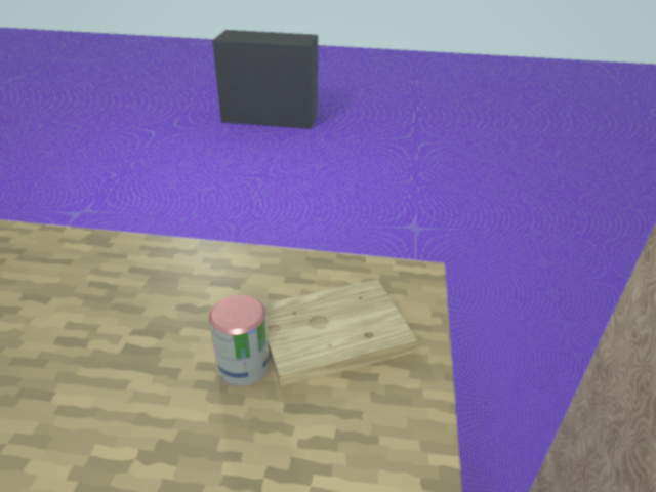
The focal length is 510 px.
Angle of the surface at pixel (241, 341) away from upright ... 0°
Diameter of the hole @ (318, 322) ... 2.9cm
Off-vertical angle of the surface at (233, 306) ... 90°
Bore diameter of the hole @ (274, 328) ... 1.7cm
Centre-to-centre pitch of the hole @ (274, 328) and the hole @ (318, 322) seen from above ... 6.8cm
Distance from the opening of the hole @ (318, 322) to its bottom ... 0.6cm
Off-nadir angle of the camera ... 54°
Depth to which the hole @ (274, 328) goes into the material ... 0.5cm
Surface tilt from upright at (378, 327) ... 90°
